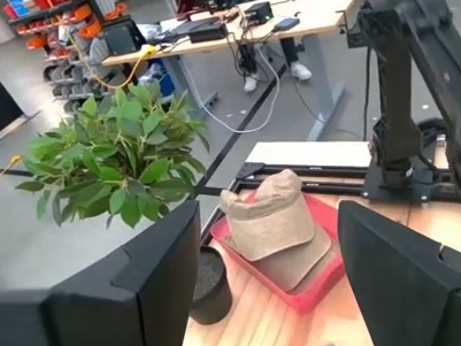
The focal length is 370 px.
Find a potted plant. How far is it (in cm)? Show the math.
Location: (113, 164)
Edge pixels: (51, 212), (187, 112)
Apparent size = √((187 − 51)² + (212 − 112)²) = 169 px
Physical size ≈ 21.3 cm
Depth = focal length × physical size / apparent size = 370 × 21.3 / 169 = 46.6 cm
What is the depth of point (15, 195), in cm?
334.6
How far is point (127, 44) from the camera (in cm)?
285.8
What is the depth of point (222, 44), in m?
2.30
